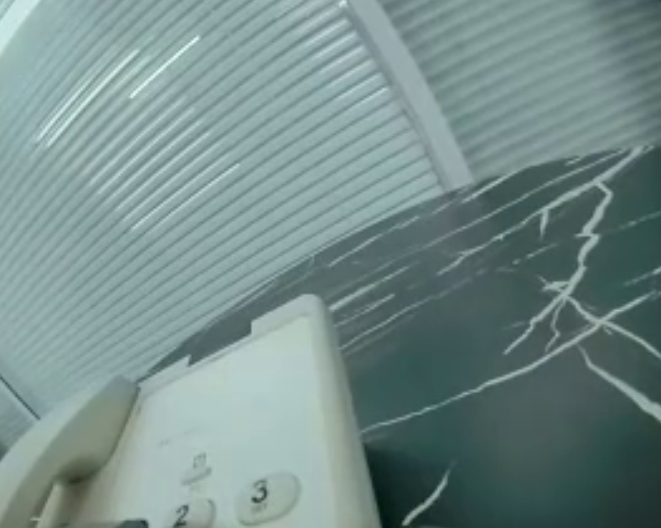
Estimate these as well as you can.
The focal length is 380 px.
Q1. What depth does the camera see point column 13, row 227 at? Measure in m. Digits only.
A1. 0.604

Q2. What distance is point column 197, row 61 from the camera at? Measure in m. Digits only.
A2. 0.524

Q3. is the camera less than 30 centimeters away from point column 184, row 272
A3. no

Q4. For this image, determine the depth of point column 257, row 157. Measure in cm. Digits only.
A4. 56.9

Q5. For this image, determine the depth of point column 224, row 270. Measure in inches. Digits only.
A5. 24.6

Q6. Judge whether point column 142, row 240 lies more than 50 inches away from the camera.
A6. no

